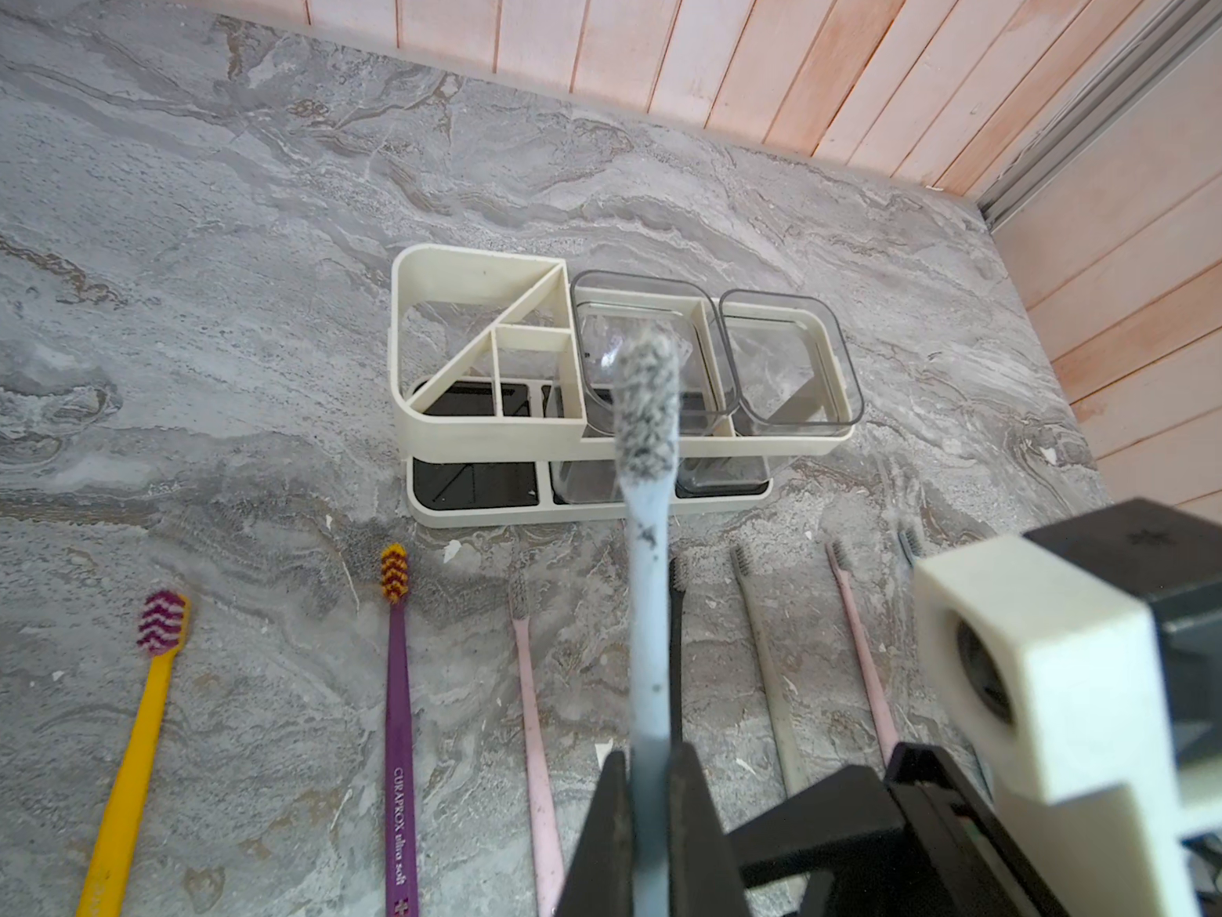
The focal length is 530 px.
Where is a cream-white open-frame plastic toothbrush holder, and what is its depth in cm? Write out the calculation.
Location: (519, 284)
Opposite edges: (478, 250), (517, 522)
Span in the image = √((517 − 478)² + (522 − 250)²) = 275 px
Physical span ≈ 13.0 cm
Depth = focal length × physical span / span in the image = 530 × 13.0 / 275 = 25.1 cm
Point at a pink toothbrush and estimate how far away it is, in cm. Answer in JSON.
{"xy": [833, 549], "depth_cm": 36.7}
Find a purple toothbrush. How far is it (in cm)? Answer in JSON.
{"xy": [399, 833], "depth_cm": 22.7}
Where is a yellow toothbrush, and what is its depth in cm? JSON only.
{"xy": [164, 614], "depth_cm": 22.2}
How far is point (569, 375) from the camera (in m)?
0.227
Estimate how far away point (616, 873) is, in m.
0.067
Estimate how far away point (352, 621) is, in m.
0.257
